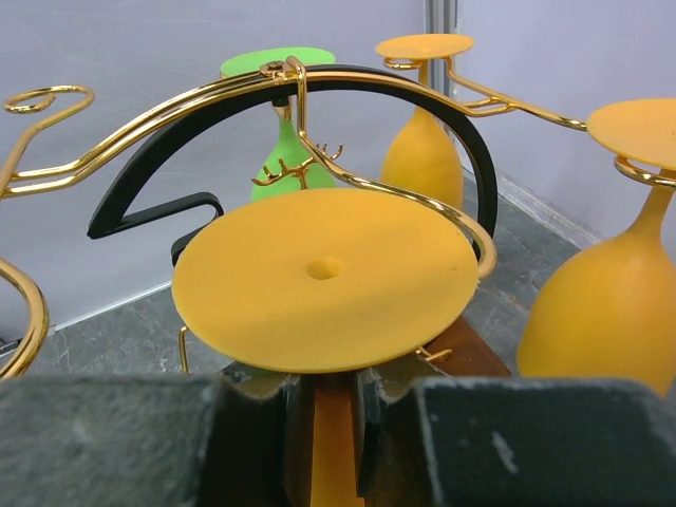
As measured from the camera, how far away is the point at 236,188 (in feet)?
1.958

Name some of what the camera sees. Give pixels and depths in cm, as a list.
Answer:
- black loop handle (317, 85): 18.3 cm
- stem (336, 444): 10.2 cm

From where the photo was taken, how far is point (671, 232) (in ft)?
1.243

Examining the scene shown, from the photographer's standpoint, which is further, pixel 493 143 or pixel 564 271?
pixel 493 143

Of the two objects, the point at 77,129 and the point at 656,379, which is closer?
the point at 656,379

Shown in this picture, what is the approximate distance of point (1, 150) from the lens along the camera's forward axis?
0.457 metres

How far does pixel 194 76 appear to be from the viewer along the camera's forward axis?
49.6 cm

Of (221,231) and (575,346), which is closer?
(221,231)

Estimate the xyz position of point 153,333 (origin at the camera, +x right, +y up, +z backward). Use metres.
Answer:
(-0.217, -0.092, -0.483)

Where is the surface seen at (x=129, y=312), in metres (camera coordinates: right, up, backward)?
(-0.264, -0.072, -0.519)

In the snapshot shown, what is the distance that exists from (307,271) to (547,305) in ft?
0.614

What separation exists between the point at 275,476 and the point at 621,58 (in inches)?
17.90

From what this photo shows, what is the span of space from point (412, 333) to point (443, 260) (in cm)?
2.6

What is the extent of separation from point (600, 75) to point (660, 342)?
30.4 cm

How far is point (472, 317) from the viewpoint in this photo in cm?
42.3

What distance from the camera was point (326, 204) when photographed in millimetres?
128

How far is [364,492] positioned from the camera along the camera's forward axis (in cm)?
8.5

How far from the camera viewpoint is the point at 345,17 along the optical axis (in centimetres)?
52.9
